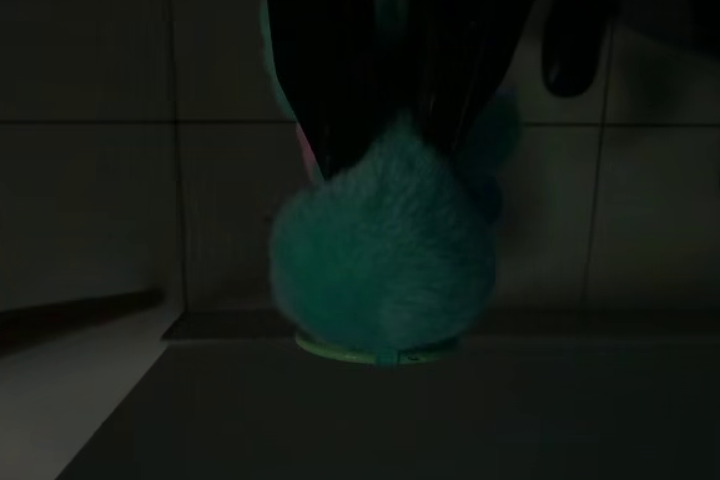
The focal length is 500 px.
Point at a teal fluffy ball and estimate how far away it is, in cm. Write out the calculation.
Location: (381, 252)
Edge pixels: (326, 183), (441, 340)
Size in the image = √((441 − 326)² + (340 − 183)²) = 195 px
True size ≈ 3.3 cm
Depth = focal length × true size ÷ size in the image = 500 × 3.3 ÷ 195 = 8.5 cm
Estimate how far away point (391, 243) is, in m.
0.076
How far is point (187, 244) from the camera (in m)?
0.713
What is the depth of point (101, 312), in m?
0.610
